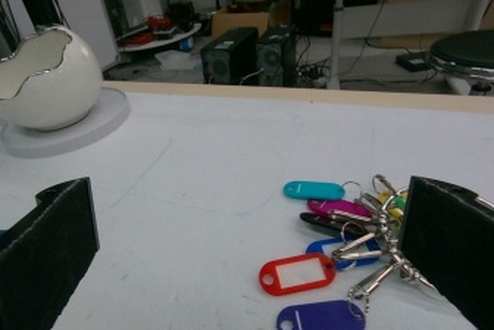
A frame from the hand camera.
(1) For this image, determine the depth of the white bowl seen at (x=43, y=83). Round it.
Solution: 33 cm
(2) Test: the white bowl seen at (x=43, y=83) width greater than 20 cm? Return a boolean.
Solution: false
